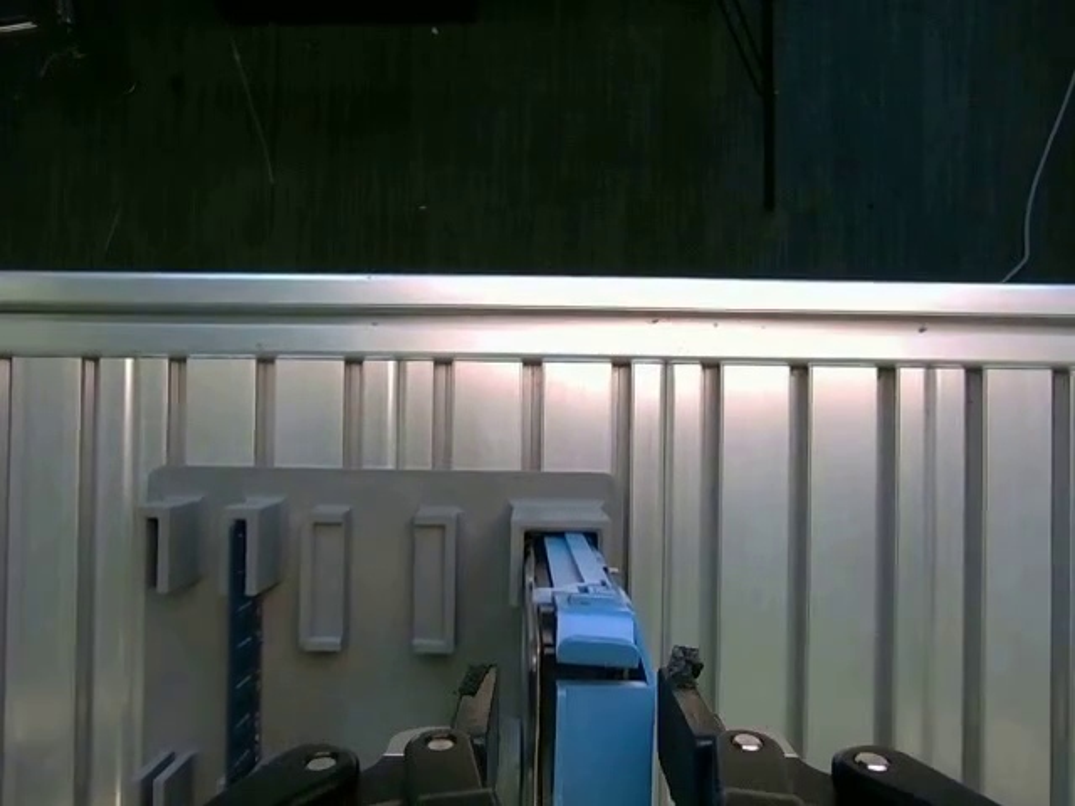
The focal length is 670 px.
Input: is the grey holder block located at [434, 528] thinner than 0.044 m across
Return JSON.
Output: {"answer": true}
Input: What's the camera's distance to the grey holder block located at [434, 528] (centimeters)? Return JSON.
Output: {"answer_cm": 28}
